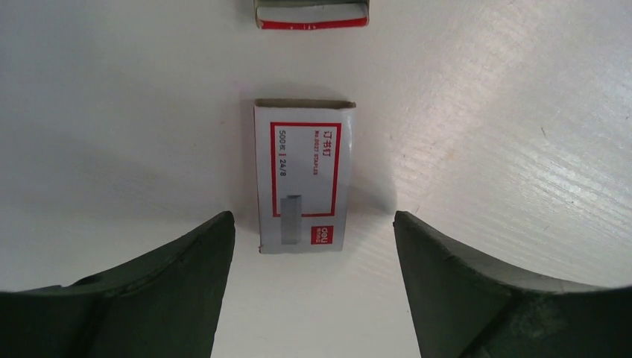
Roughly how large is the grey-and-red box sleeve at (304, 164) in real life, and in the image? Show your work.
True span ≈ 6.8 cm
Edge pixels: (304, 99), (304, 252)
Apparent span = 252 − 99 = 153 px
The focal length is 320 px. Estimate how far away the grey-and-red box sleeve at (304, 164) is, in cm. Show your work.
Distance = focal length × true span ÷ apparent span = 320 × 6.8 ÷ 153 = 14.2 cm
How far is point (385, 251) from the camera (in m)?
0.17
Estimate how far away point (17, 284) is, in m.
0.17
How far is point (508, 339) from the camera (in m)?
0.06
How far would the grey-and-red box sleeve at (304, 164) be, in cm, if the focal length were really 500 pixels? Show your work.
Distance = focal length × true span ÷ apparent span = 500 × 6.8 ÷ 153 = 22.2 cm
